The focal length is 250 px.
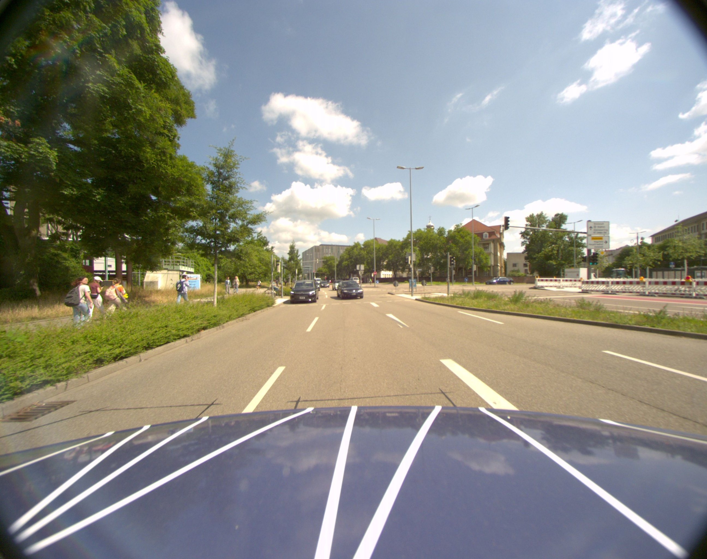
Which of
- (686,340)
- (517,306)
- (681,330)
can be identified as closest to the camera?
(686,340)

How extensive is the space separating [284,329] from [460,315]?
6.94m

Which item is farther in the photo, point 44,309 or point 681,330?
point 44,309

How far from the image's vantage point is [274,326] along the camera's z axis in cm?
928

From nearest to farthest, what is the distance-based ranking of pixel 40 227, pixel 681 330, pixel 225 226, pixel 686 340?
pixel 686 340, pixel 681 330, pixel 225 226, pixel 40 227

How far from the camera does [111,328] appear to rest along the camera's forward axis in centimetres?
542

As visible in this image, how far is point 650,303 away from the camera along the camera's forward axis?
12.5 meters

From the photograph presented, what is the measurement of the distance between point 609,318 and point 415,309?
22.9 feet

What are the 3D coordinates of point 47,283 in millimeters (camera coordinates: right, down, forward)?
(-21074, 102, 17026)

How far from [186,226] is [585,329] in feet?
44.7

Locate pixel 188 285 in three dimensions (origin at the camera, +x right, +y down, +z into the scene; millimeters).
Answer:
(-8801, 182, 13118)

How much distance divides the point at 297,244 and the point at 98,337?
24.9 metres

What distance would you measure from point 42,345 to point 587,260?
30.8m

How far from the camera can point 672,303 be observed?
12.4 m

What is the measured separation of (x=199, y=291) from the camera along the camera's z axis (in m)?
21.0

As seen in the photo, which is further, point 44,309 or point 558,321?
point 44,309

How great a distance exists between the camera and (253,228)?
1032 cm

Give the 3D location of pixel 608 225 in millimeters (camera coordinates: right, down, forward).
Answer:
(21653, -4796, 21185)

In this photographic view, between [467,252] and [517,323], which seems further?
[467,252]

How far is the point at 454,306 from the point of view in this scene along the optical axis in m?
12.4

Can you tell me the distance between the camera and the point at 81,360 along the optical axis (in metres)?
4.39

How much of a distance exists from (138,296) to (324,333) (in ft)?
55.2

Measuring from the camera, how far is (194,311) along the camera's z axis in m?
8.18
